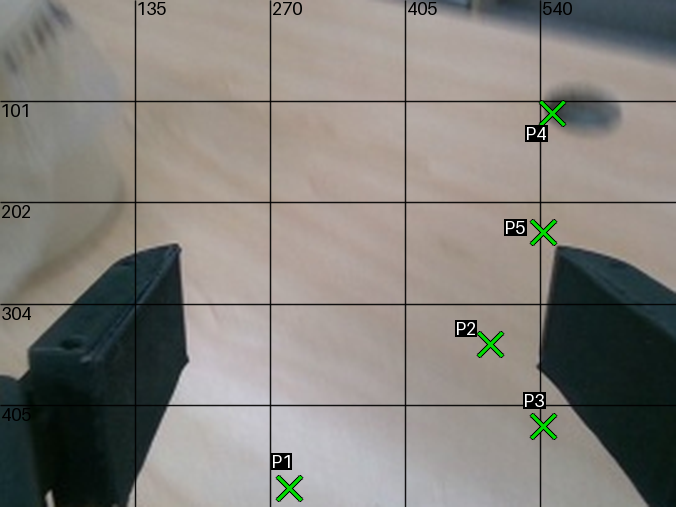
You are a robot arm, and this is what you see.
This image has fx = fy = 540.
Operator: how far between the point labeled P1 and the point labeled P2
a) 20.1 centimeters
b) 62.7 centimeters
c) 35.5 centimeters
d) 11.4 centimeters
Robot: d
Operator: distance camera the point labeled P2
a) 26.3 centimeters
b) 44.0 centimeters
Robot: a
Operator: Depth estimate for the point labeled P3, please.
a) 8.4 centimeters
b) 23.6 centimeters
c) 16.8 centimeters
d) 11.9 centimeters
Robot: b
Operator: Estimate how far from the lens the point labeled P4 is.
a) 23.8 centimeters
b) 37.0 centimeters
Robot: b
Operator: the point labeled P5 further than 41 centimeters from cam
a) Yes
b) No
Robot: b
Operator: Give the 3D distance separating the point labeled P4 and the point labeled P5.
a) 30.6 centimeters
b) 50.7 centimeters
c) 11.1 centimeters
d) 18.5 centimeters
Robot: c
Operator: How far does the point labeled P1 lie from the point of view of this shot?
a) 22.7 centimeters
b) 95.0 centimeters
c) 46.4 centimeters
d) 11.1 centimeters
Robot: a
